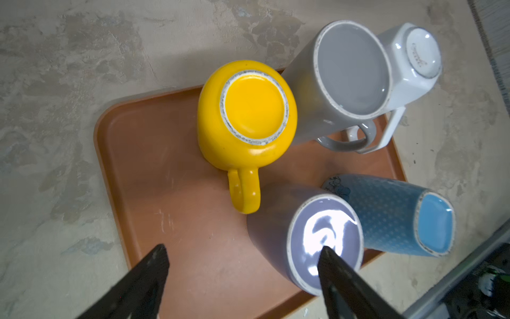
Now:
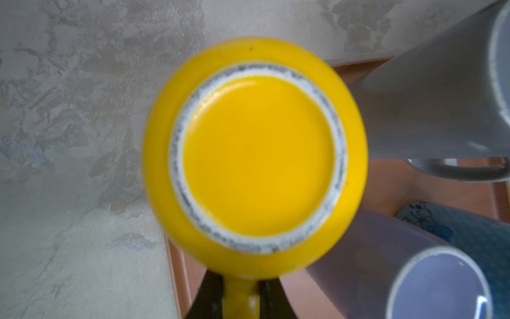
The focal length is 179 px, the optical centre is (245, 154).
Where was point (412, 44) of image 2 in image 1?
hidden
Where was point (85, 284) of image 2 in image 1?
[41, 295]
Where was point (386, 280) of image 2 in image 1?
[287, 224]
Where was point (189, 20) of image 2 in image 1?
[128, 45]
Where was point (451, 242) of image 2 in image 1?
[349, 197]
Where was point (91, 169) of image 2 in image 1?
[41, 184]
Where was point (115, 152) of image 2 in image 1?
[65, 166]
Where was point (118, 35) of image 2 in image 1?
[61, 61]
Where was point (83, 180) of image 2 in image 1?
[33, 196]
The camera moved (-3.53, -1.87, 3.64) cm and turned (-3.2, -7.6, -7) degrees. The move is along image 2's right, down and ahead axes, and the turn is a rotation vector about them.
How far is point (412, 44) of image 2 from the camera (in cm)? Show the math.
In image 1: hidden, so can't triangulate
Depth by eye: about 21.2 cm
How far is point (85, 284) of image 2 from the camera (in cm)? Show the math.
In image 1: (41, 295)
Lens distortion: small, but non-square pixels can throw off triangulation
Depth by eye: about 15.9 cm
